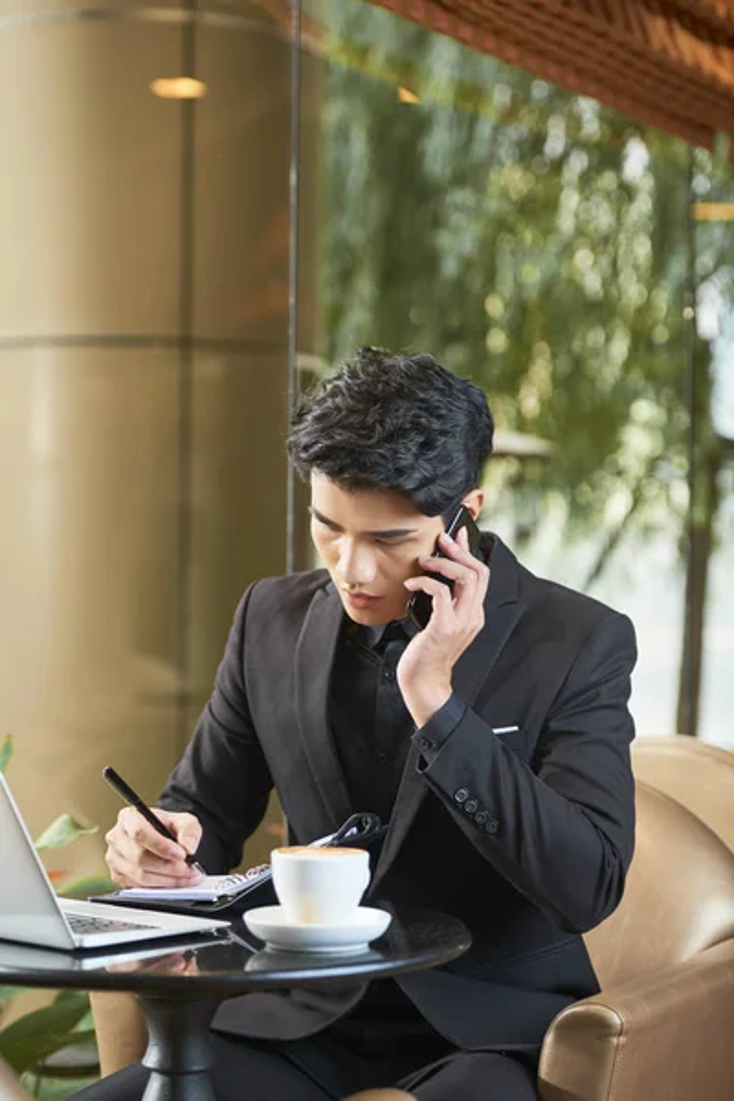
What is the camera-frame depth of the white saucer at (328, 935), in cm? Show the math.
Opposite edges: (244, 925), (390, 925)
Real span across the line of sight: about 14.3 cm
Span in the image = 390 - 244 = 146 px
Focal length: about 2590 px
Distance = focal length * real span / span in the image = 2590 * 14.3 / 146 = 253.7 cm
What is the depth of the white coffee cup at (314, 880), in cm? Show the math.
Opposite edges: (272, 881), (369, 881)
Real span across the line of sight: about 9.6 cm
Span in the image = 369 - 272 = 97 px
Distance = focal length * real span / span in the image = 2590 * 9.6 / 97 = 256.3 cm
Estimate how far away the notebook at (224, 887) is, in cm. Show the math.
Opposite edges: (106, 904), (377, 818)
Real span across the line of sight: about 32.5 cm
Span in the image = sqrt((377 - 106)^2 + (904 - 818)^2) = 284 px
Distance = focal length * real span / span in the image = 2590 * 32.5 / 284 = 296.4 cm
